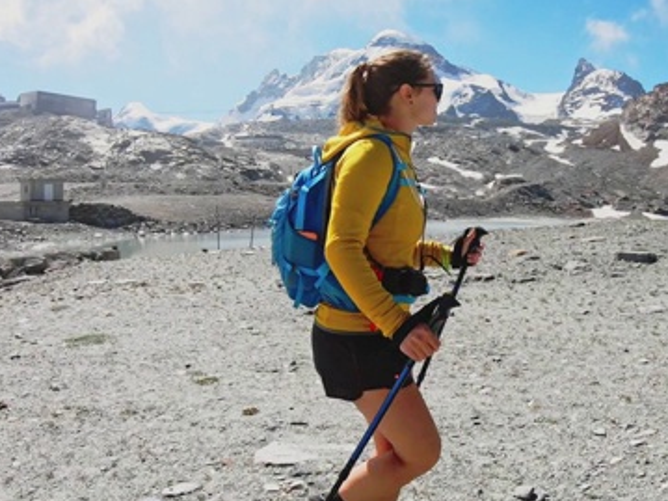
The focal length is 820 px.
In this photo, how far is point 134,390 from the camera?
919 centimetres

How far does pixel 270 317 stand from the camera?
13.3 metres

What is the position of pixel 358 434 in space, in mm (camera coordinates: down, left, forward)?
(1593, -214, 7127)

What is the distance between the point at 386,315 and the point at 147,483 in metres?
3.36

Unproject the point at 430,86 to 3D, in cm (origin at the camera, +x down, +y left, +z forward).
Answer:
(-81, -48, 404)

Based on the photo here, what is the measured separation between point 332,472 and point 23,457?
8.63ft

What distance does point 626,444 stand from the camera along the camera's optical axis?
20.9 feet

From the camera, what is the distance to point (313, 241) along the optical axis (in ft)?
12.7

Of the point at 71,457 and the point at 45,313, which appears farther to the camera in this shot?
the point at 45,313

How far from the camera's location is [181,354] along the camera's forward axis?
10.9 metres

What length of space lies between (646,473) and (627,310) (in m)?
7.02

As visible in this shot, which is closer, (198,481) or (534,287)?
(198,481)

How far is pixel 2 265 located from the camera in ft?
68.6

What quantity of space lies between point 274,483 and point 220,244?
135 feet

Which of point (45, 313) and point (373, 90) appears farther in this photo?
point (45, 313)

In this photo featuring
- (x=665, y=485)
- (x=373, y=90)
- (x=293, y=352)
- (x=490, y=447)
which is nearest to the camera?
(x=373, y=90)

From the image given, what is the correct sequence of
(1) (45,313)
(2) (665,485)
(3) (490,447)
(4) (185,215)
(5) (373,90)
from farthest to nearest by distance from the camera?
(4) (185,215) > (1) (45,313) > (3) (490,447) > (2) (665,485) > (5) (373,90)

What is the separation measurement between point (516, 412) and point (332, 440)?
1.79 meters

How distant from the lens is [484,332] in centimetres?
1147

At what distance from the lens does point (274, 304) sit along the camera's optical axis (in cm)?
1448

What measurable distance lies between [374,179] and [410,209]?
29 cm

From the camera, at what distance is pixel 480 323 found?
478 inches

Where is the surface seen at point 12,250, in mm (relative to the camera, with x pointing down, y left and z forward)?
(9, 15354, 41886)
